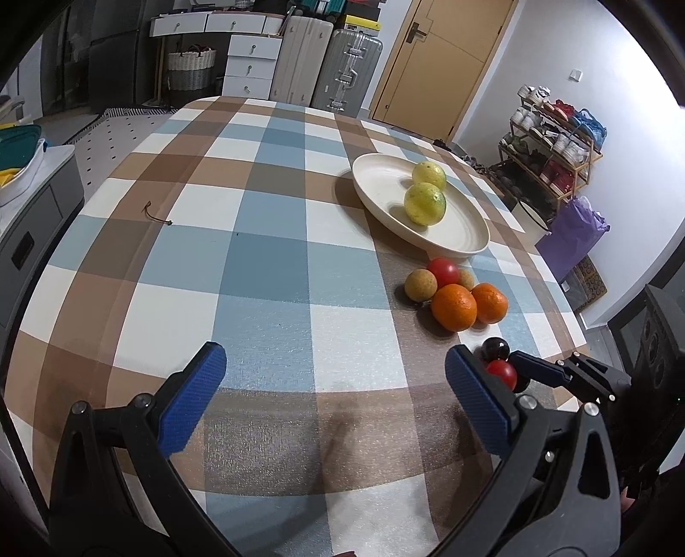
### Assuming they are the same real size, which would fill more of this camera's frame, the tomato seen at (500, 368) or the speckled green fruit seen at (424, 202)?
The tomato.

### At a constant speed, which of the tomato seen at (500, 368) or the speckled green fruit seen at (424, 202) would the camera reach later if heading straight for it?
The speckled green fruit.

